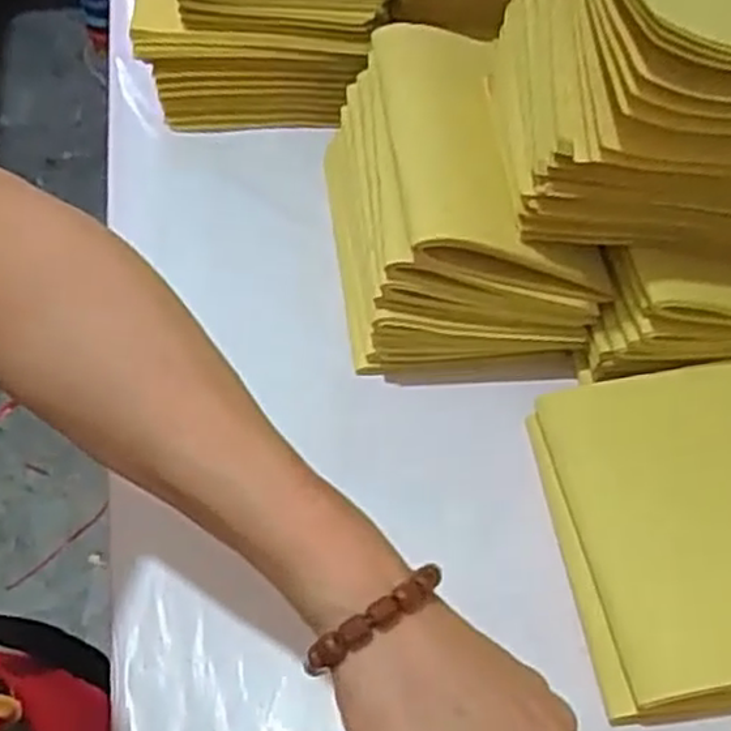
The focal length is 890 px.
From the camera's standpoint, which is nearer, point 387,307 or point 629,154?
point 629,154

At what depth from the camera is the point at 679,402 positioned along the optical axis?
18.09 inches

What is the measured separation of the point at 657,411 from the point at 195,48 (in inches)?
13.63

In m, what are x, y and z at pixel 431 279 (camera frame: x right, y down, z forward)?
(0.032, -0.041, 0.434)

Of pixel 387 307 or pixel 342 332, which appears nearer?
pixel 387 307

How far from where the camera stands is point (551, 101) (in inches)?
15.80

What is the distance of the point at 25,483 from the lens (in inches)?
55.87

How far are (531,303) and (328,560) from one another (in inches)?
9.11

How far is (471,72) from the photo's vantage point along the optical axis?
493mm

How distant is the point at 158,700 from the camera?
39.2 centimetres

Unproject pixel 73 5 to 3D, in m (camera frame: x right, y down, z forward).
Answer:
(-0.628, -0.771, 1.913)

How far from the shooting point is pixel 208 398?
0.287 metres

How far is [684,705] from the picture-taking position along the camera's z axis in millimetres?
393

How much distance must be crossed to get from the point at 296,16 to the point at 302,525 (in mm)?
371

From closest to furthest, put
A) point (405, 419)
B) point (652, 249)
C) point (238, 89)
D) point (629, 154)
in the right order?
point (629, 154) → point (652, 249) → point (405, 419) → point (238, 89)

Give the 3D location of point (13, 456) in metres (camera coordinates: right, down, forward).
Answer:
(-0.580, 0.150, 1.441)

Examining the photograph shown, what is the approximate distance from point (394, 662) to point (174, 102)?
1.427ft

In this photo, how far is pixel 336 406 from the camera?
0.495 meters

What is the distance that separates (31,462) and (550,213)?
1.222 meters

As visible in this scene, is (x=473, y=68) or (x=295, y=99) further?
(x=295, y=99)

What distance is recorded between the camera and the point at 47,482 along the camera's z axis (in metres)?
1.414

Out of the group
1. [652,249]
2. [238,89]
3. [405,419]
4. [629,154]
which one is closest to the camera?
[629,154]

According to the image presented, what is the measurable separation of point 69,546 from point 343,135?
1019 millimetres
